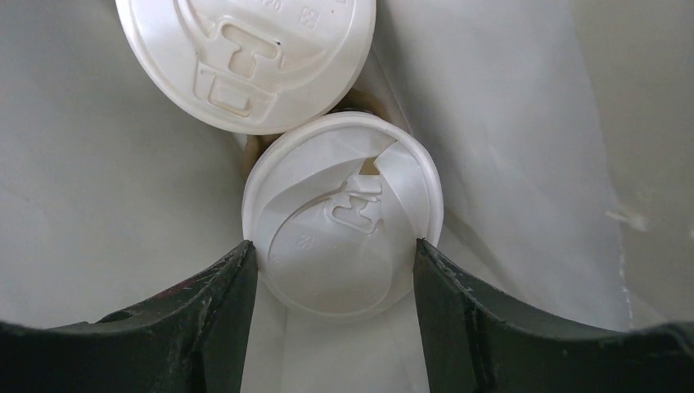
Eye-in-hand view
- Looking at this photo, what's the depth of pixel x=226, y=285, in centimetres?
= 10
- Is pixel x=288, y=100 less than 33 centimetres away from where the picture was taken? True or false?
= True.
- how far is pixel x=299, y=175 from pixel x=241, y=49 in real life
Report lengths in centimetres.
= 5
